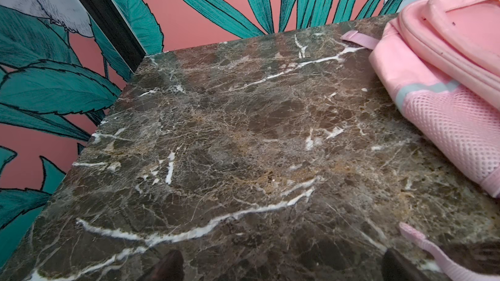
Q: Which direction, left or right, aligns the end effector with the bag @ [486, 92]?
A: Right.
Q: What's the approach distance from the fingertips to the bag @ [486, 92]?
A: About 10.0cm.
